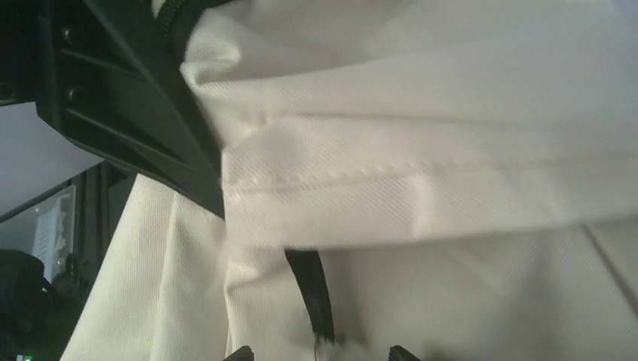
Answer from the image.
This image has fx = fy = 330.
The black strap located at x=311, y=289 lies at roughly 4.7 inches from the camera.
Point x=178, y=229 lies at roughly 5.3 inches from the camera.
Measured in 3D, the distance from the black strap located at x=311, y=289 to point x=78, y=150 is 23.8 inches.
The estimated depth of point x=72, y=314 from the camera is 14.5 inches.
Looking at point x=78, y=150 and point x=148, y=107, what sits nearer the lens is point x=148, y=107.
